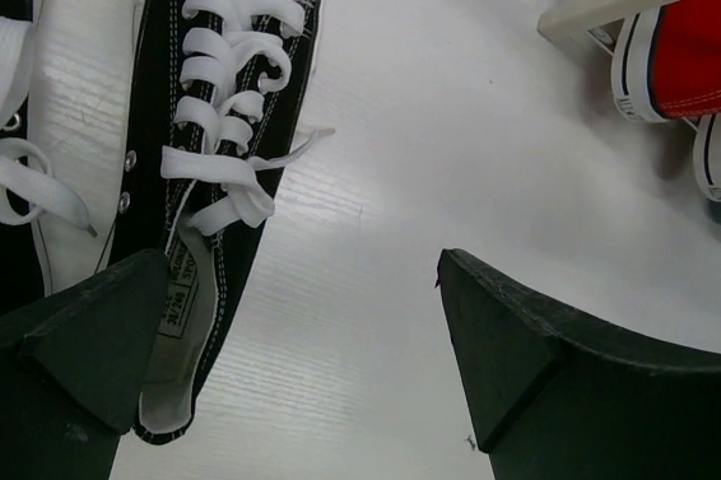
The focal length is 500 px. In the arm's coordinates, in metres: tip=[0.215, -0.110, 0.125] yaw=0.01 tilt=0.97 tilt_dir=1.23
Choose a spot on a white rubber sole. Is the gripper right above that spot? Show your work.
White rubber sole: at (633, 49)
Spot straight below the gripper: (235, 244)
Gap right in the picture: about 0.267 m
Gap up in the picture: about 0.116 m
Picture right, in the arm's axes = (cos(yaw), sin(yaw)) = (cos(0.01), sin(0.01)) = (1.000, 0.010)
Picture up, in the arm's axes = (-sin(yaw), cos(yaw)) = (-0.010, 1.000)
Move = gap right * picture right + gap up * picture up = 0.267 * (1.000, 0.010) + 0.116 * (-0.010, 1.000) = (0.266, 0.119) m
Goal = tip + move = (0.215, -0.110) + (0.266, 0.119) = (0.481, 0.009) m
Length of the move = sqrt(0.266^2 + 0.119^2) = 0.291 m
Lined up (within 0.02 m)? 0.291 >= 0.02, so no
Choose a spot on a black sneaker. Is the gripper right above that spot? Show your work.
Black sneaker: at (223, 59)
Spot straight below the gripper: (235, 244)
Gap right in the picture: about -0.011 m
Gap up in the picture: about 0.071 m
Picture right, in the arm's axes = (cos(yaw), sin(yaw)) = (cos(0.01), sin(0.01)) = (1.000, 0.010)
Picture up, in the arm's axes = (-sin(yaw), cos(yaw)) = (-0.010, 1.000)
Move = gap right * picture right + gap up * picture up = -0.011 * (1.000, 0.010) + 0.071 * (-0.010, 1.000) = (-0.012, 0.071) m
Goal = tip + move = (0.215, -0.110) + (-0.012, 0.071) = (0.203, -0.039) m
Length of the move = sqrt((-0.012)^2 + 0.071^2) = 0.072 m
Lined up (within 0.02 m)? 0.072 >= 0.02, so no
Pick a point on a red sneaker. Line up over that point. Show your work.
Red sneaker: at (668, 74)
Spot straight below the gripper: (235, 244)
Gap right in the picture: about 0.274 m
Gap up in the picture: about 0.096 m
Picture right, in the arm's axes = (cos(yaw), sin(yaw)) = (cos(0.01), sin(0.01)) = (1.000, 0.010)
Picture up, in the arm's axes = (-sin(yaw), cos(yaw)) = (-0.010, 1.000)
Move = gap right * picture right + gap up * picture up = 0.274 * (1.000, 0.010) + 0.096 * (-0.010, 1.000) = (0.273, 0.099) m
Goal = tip + move = (0.215, -0.110) + (0.273, 0.099) = (0.488, -0.011) m
Length of the move = sqrt(0.273^2 + 0.099^2) = 0.290 m
Lined up to begin with (within 0.02 m)? 0.290 >= 0.02, so no
